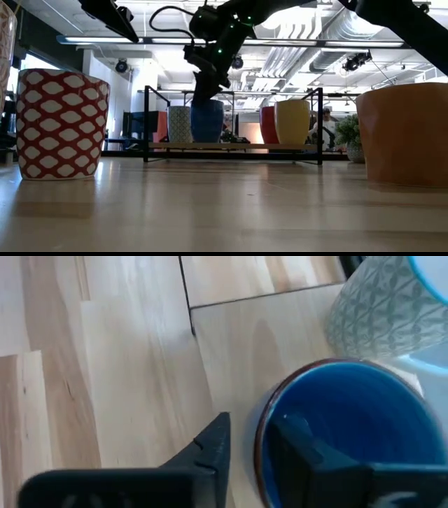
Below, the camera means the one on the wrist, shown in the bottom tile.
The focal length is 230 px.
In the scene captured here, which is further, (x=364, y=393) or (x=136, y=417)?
(x=136, y=417)

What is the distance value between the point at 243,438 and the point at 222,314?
11.4 cm

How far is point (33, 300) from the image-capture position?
0.25m

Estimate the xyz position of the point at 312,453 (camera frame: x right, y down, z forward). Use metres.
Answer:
(0.025, 0.021, 0.067)

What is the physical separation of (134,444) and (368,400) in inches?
8.17

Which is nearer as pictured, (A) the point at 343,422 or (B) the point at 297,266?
(A) the point at 343,422

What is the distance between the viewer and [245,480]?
18.7 centimetres

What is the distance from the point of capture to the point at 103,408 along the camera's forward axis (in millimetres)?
231

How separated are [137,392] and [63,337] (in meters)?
0.10

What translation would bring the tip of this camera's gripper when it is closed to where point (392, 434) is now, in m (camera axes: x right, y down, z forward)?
(0.073, 0.008, 0.006)

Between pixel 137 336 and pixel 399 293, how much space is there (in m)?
0.23

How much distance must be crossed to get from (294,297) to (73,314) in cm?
23.6

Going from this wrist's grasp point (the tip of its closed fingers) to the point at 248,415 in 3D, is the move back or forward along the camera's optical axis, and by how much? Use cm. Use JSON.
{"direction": "forward", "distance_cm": 8.6}

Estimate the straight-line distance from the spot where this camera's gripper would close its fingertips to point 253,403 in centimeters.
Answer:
9.1

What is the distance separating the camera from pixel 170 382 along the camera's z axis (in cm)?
24.2

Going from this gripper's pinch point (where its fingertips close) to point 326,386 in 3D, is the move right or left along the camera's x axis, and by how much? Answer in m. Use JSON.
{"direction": "right", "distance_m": 0.044}

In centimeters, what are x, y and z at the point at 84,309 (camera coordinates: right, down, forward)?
(-15.8, -8.0, 24.9)

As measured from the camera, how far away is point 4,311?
0.790ft

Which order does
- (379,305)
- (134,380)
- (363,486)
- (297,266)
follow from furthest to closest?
(297,266) > (134,380) > (379,305) > (363,486)

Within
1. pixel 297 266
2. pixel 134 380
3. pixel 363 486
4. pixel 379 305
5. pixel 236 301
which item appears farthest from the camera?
pixel 297 266

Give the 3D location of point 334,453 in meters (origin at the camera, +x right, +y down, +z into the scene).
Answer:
(0.031, 0.021, 0.066)

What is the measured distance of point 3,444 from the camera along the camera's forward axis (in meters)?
0.22

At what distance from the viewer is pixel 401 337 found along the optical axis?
0.471 feet

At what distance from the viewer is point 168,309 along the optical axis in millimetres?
257

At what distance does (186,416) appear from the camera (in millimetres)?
237

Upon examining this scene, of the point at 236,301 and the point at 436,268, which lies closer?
the point at 436,268

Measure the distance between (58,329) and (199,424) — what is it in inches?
7.23
